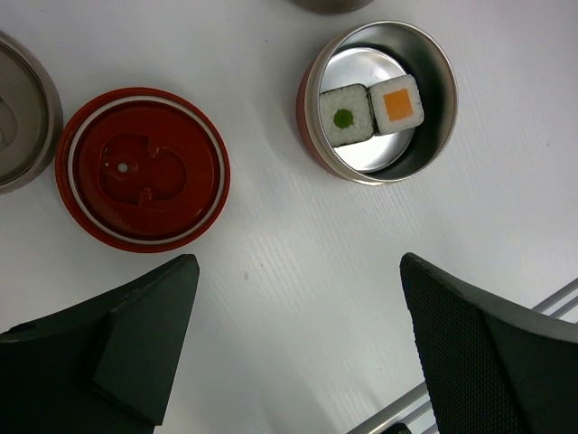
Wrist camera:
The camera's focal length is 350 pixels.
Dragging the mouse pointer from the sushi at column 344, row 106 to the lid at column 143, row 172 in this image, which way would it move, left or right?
left
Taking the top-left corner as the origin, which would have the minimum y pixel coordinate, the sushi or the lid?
the sushi
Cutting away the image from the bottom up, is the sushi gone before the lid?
no
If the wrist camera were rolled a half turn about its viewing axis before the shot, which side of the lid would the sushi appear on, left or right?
left
